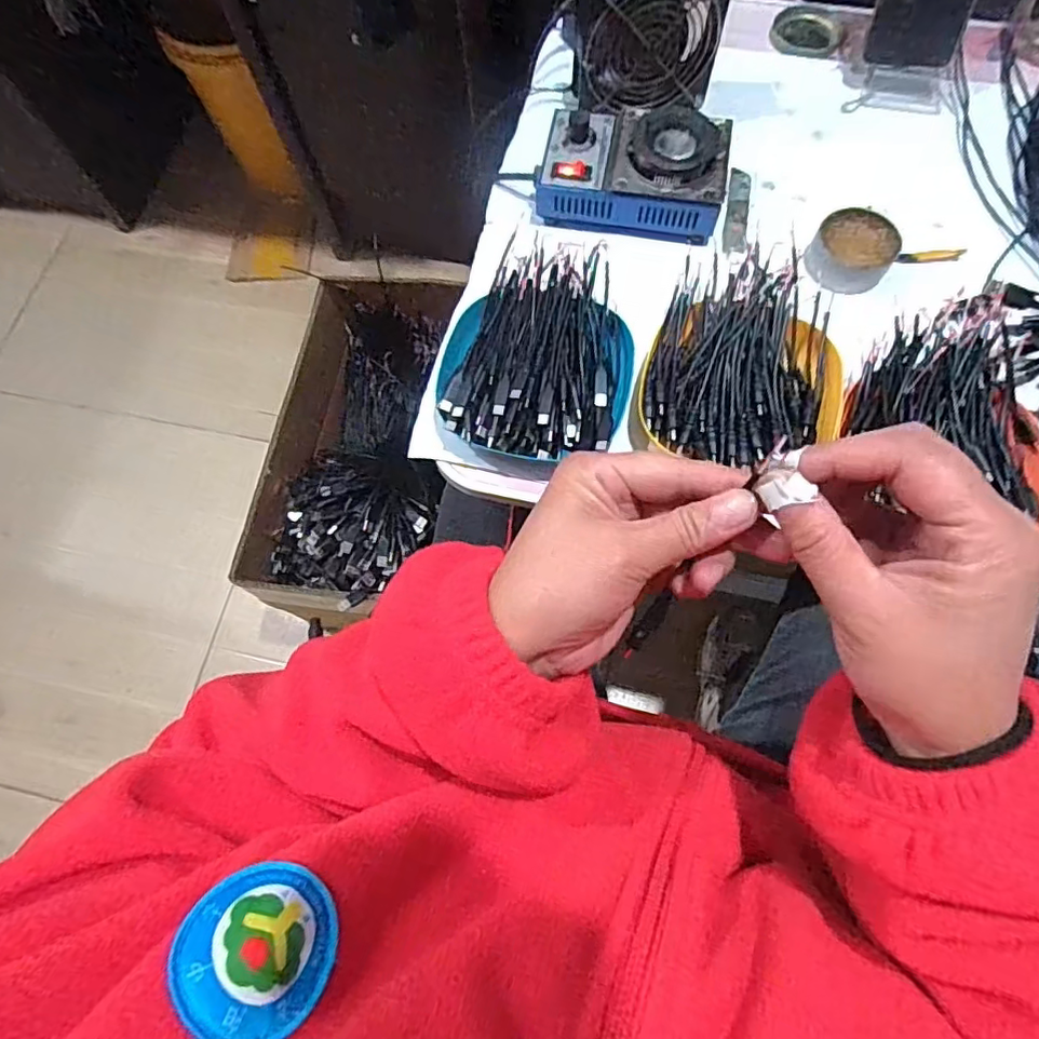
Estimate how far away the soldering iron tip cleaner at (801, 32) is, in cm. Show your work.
Opposite edges: (768, 32), (842, 32)
True size ≈ 7.3 cm
Apparent size = 842 - 768 = 74 px
Focal length ≈ 630 px
Depth = focal length · true size / apparent size = 630 · 7.3 / 74 = 62.1 cm
